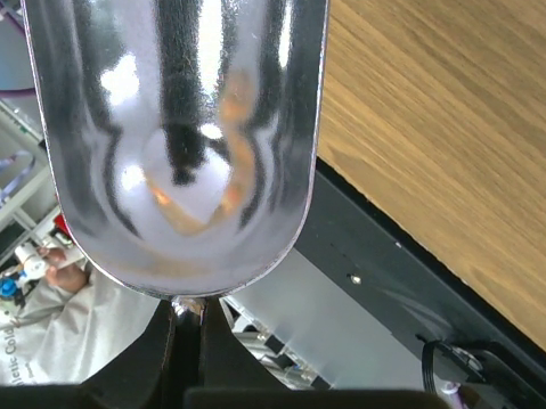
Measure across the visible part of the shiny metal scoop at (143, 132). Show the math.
Physical size ~ 6.0 cm
Edge pixels: (46, 132), (316, 132)
Apparent size = 316 - 46 = 270 px
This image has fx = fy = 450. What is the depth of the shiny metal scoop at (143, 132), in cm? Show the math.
Depth = focal length * physical size / apparent size = 450 * 6.0 / 270 = 10.0 cm
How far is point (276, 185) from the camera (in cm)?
10.2
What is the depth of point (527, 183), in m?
0.187
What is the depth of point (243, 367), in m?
0.086
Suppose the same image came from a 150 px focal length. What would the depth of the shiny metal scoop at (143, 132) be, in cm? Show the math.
Depth = focal length * physical size / apparent size = 150 * 6.0 / 270 = 3.3 cm
